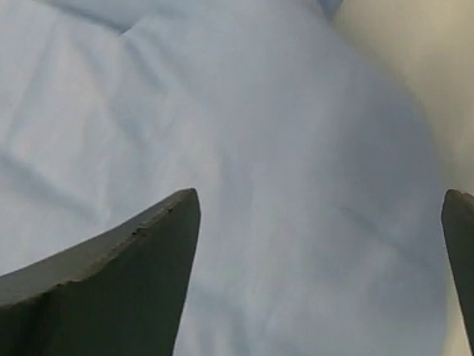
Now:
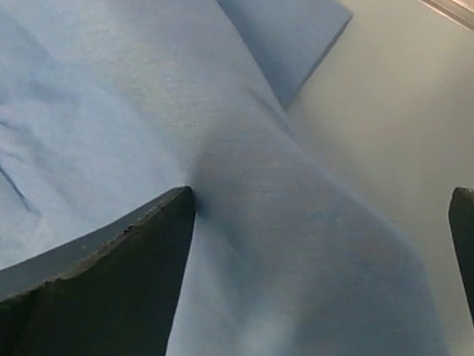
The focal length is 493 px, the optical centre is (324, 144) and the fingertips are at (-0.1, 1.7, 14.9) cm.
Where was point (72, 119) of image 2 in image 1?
[186, 27]
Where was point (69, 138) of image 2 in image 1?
[184, 41]
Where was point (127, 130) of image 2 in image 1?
[223, 31]
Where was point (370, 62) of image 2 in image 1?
out of view
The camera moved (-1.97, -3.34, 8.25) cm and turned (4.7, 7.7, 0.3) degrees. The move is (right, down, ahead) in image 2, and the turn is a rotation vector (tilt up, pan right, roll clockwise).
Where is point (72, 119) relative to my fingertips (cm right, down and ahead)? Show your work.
Same point in image 1: (186, 27)
Lens distortion: small
With the camera's turn undone = (186, 27) rotated by (-4.7, -7.7, -0.3) degrees = (114, 65)
Parallax in y = 65 - 119 = -54 px
Pixels from centre = 65 - 144 = -79 px
Depth = (focal length * move down - pixels from centre * move ahead) / parallax = (493 * (-3.34) - (-79) * 8.25) / (-54) = (-1646.62 - (-651.75)) / (-54) = -994.87 / (-54) = 18.4 cm
Right of the camera ~ -9.5 cm
Down from the camera ~ -1.0 cm
Offset = (right, down, depth) - fingertips = (-9.5, -1.0, 18.4) - (-0.1, 1.7, 14.9) = (-9.4, -2.7, 3.5) cm
If I closed now, would that point be between the fingertips? no
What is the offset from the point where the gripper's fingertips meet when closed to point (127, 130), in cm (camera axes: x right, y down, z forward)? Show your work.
Same point in image 1: (223, 31)
Lens distortion: small
With the camera's turn undone = (223, 31) rotated by (-4.7, -7.7, -0.3) degrees = (153, 70)
Parallax in y = 70 - 130 = -60 px
Pixels from centre = 70 - 144 = -74 px
Depth = (focal length * move down - pixels from centre * move ahead) / parallax = (493 * (-3.34) - (-74) * 8.25) / (-60) = (-1646.62 - (-610.5)) / (-60) = -1036.12 / (-60) = 17.3 cm
Right of the camera = (x - centre x) * depth / focal length = (127 - 324) * 17.3 / 493 = -6.9 cm
Down from the camera = (y - centre y) * depth / focal length = (130 - 144) * 17.3 / 493 = -0.5 cm
Offset = (right, down, depth) - fingertips = (-6.9, -0.5, 17.3) - (-0.1, 1.7, 14.9) = (-6.8, -2.2, 2.4) cm
If I closed now, would that point be between the fingertips? no
